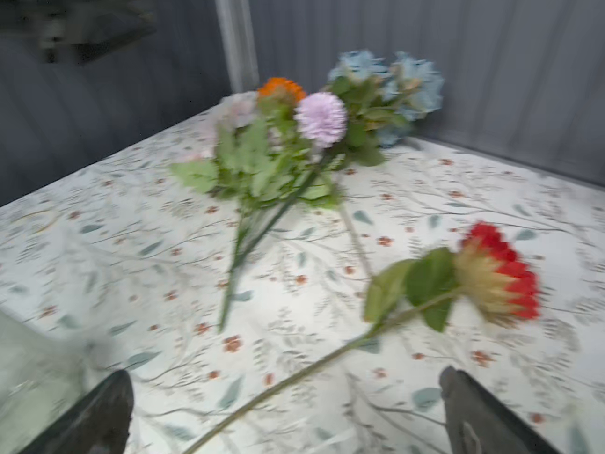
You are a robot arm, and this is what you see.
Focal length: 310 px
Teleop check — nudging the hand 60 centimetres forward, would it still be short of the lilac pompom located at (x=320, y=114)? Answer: No
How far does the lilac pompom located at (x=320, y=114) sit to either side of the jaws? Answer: Right 40 millimetres
